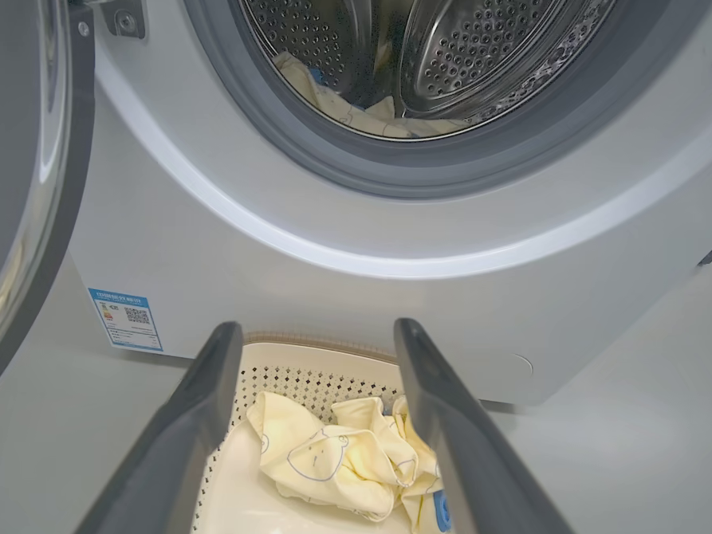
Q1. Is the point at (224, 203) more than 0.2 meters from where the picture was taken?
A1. yes

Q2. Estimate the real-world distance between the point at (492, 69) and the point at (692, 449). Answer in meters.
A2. 0.650 meters

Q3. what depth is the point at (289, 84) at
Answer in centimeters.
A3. 29.5 centimeters

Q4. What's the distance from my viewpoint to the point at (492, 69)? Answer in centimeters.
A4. 57.4 centimeters

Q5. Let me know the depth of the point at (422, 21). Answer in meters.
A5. 0.540 meters

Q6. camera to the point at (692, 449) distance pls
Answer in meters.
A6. 0.635 meters

